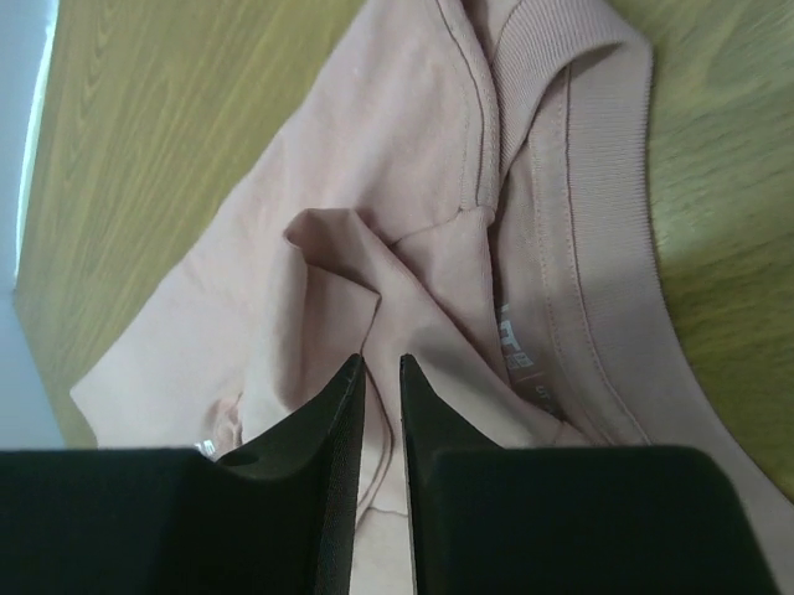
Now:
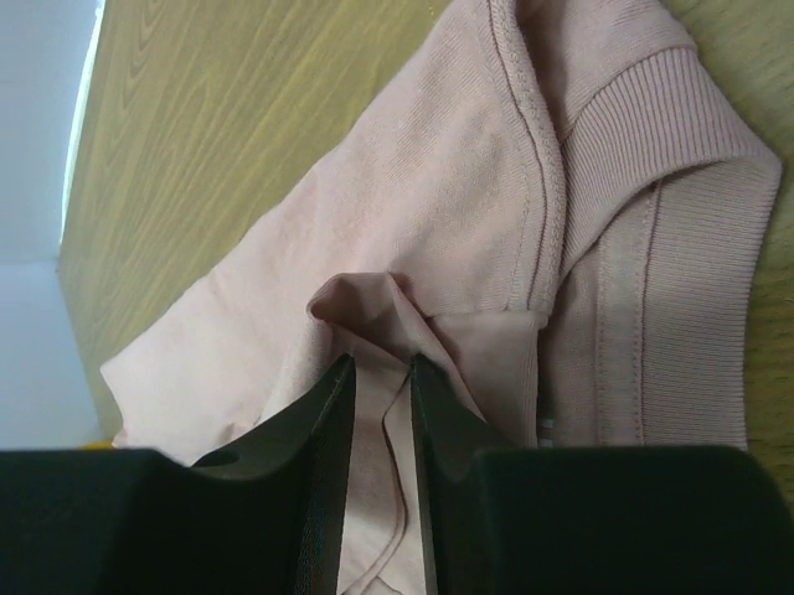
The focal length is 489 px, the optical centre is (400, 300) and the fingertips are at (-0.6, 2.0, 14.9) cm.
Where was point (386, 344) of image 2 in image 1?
[356, 276]
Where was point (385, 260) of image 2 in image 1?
[351, 198]
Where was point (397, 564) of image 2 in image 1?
[388, 485]
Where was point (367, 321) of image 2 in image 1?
[338, 258]
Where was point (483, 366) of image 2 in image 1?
[443, 271]
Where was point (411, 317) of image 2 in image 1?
[376, 248]
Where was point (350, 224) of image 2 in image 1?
[317, 175]
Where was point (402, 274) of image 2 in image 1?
[367, 208]
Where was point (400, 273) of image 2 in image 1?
[365, 207]
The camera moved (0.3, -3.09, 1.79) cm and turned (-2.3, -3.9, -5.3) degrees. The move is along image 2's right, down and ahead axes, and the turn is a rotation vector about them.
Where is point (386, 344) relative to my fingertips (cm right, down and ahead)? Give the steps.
Same point in image 1: (356, 276)
Lens distortion: small
Corrected for the turn = (356, 276) rotated by (2.3, 3.9, 5.3) degrees = (393, 254)
Disparity in y = 254 - 344 = -90 px
Pixels from centre = 254 - 300 = -46 px
Depth = (focal length × move down - pixels from centre × move ahead) / disparity = (489 × (-3.09) - (-46) × 1.79) / (-90) = (-1511.01 - (-82.34)) / (-90) = -1428.67 / (-90) = 15.9 cm
Right of the camera = (x - centre x) × depth / focal length = (386 - 400) × 15.9 / 489 = -0.5 cm
Down from the camera = (y - centre y) × depth / focal length = (344 - 300) × 15.9 / 489 = 1.4 cm
Offset = (right, down, depth) - fingertips = (-0.5, 1.4, 15.9) - (-0.6, 2.0, 14.9) = (0.1, -0.6, 1.0) cm
Would closing now pinch that exact spot? maybe
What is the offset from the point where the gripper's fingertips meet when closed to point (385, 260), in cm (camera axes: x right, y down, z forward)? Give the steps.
Same point in image 1: (351, 198)
Lens distortion: small
Corrected for the turn = (351, 198) rotated by (2.3, 3.9, 5.3) degrees = (395, 175)
Disparity in y = 175 - 260 = -85 px
Pixels from centre = 175 - 300 = -125 px
Depth = (focal length × move down - pixels from centre × move ahead) / disparity = (489 × (-3.09) - (-125) × 1.79) / (-85) = (-1511.01 - (-223.75)) / (-85) = -1287.26 / (-85) = 15.1 cm
Right of the camera = (x - centre x) × depth / focal length = (385 - 400) × 15.1 / 489 = -0.5 cm
Down from the camera = (y - centre y) × depth / focal length = (260 - 300) × 15.1 / 489 = -1.2 cm
Offset = (right, down, depth) - fingertips = (-0.5, -1.2, 15.1) - (-0.6, 2.0, 14.9) = (0.1, -3.2, 0.2) cm
Would closing now pinch that exact spot? no
